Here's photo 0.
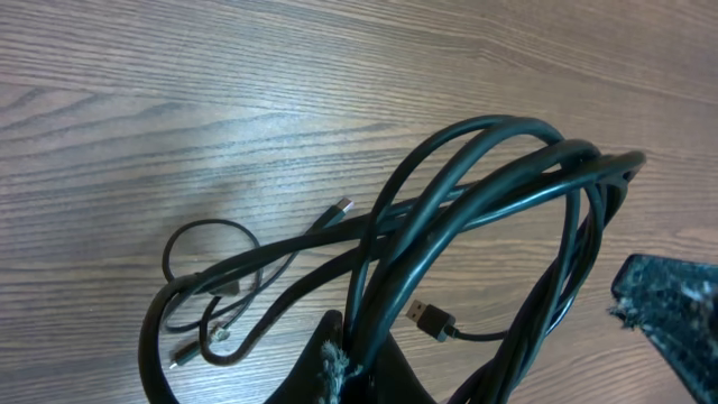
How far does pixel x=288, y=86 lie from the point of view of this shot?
~32 cm
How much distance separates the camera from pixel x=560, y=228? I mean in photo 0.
~46 cm
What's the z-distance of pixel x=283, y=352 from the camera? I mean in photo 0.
~32 cm
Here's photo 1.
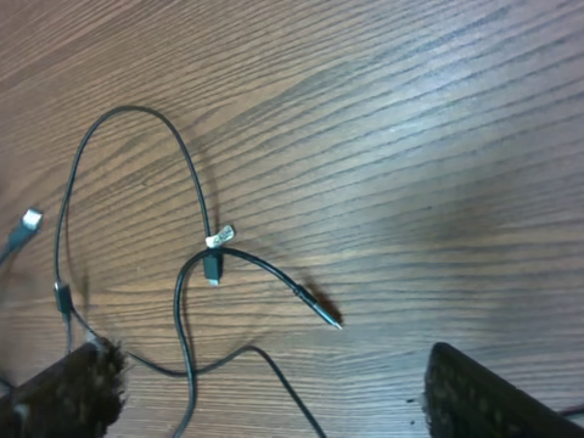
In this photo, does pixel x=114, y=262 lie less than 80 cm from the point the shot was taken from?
Yep
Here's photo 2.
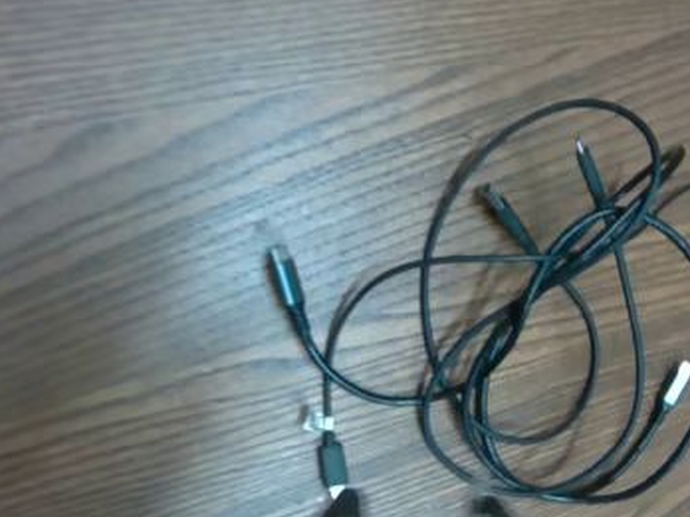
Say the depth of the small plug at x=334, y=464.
~32 cm
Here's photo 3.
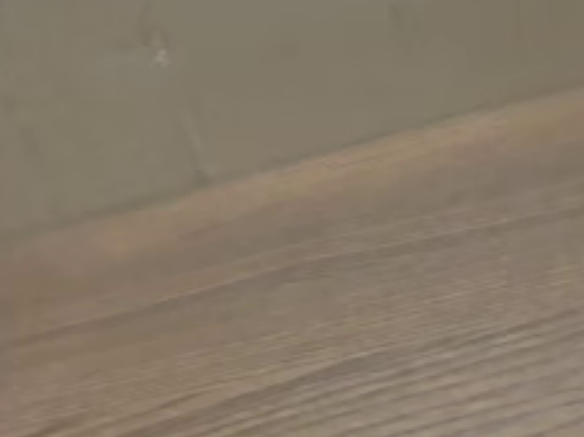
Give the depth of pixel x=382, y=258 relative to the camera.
~49 cm
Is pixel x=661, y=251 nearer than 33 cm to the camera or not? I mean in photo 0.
Nope
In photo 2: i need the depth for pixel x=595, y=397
~37 cm
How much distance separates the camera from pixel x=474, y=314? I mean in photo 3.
~41 cm
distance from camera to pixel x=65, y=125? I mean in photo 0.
~25 cm
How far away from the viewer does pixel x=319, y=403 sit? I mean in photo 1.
~30 cm
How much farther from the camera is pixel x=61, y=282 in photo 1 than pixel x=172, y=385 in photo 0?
8 cm
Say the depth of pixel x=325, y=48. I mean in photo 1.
~25 cm
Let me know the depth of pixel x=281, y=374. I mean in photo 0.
~32 cm
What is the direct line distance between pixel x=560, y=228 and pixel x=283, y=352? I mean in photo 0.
~36 cm
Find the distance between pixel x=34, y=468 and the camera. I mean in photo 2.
~30 cm
